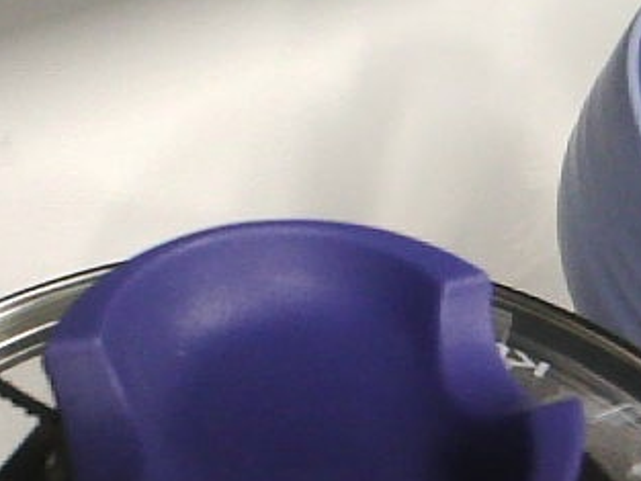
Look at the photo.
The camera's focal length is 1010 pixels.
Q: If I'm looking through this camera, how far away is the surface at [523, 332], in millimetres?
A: 189 millimetres
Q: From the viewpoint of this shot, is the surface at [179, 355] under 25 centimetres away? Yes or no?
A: yes
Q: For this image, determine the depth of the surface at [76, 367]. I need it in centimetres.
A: 10.5 centimetres
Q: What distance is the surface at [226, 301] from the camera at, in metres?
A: 0.123 metres
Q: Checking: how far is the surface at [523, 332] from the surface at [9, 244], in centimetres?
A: 18.0 centimetres
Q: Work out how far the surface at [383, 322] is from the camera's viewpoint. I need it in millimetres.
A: 121 millimetres
